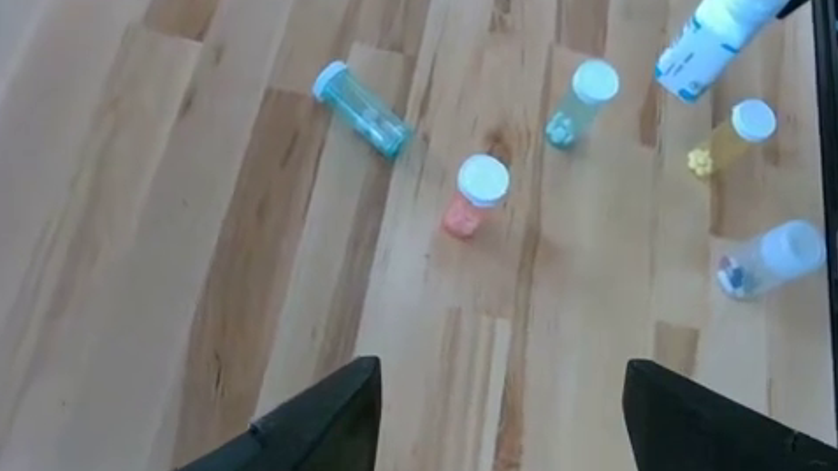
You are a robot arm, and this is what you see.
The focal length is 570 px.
Rotating the picture 90 degrees counterclockwise, which would sit farther right, the slim vial at (339, 90) or the white-capped bottle at (745, 0)? Answer: the slim vial
To put a marker next to the slim vial at (339, 90) on the side farthest from the small white-capped vial at (592, 90), should it go on the right or left of the slim vial at (339, 90) in the photo? Answer: left
If a bug swapped left and right in a detector, which object would it wrongly call the left one, the slim vial at (339, 90) or the white-capped bottle at (745, 0)? Answer: the white-capped bottle
Which side of the white-capped bottle at (745, 0) would I tap, right or left as seen in the image, to move it closer to the small white-capped vial at (592, 90)? Answer: right
